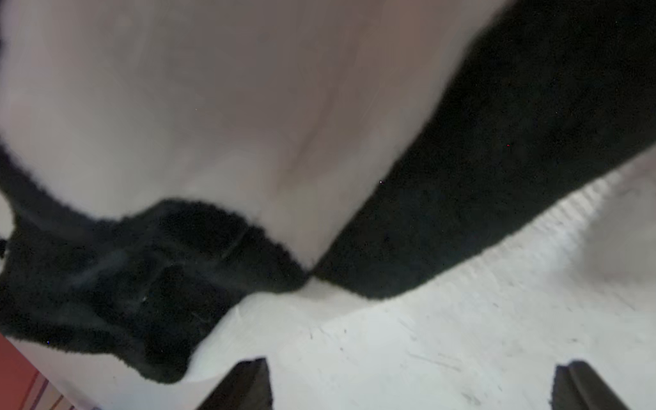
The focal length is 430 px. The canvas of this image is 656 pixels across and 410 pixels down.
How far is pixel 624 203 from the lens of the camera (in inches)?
3.37

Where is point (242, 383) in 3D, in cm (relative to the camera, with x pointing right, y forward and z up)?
(-1.5, 9.7, -3.2)

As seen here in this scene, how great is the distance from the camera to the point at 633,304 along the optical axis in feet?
0.322

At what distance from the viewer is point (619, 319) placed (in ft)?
0.338

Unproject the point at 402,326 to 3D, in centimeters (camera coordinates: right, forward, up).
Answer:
(2.9, 16.0, -4.0)

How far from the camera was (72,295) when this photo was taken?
0.173 m

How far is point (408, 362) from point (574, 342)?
0.068 m

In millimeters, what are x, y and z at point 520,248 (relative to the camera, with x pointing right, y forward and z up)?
(52, 110, -11)

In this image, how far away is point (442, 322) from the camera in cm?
14.6

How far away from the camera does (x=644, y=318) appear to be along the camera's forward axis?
0.098 metres

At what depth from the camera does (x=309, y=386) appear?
228mm

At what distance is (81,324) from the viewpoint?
0.188 metres

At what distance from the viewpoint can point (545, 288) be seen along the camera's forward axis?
11.2 cm
